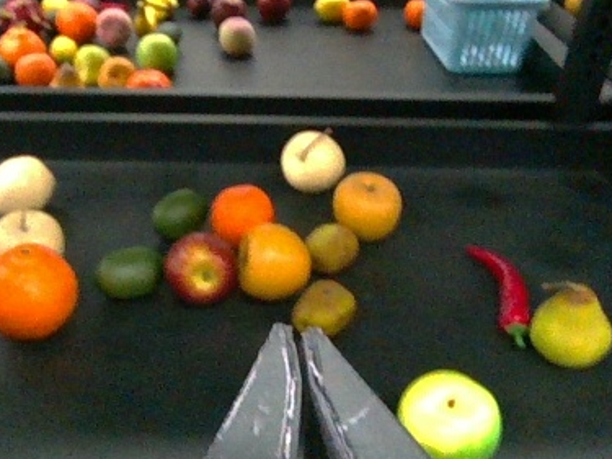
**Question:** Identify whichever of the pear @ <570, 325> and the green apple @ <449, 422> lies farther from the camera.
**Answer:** The pear.

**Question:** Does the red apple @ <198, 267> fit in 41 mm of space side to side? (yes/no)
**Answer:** No.

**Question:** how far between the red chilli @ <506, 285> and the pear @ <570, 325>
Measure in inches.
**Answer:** ~4.3 in.

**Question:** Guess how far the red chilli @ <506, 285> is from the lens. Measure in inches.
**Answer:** ~29.7 in.

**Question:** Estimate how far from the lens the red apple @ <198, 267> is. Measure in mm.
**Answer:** ~725 mm.

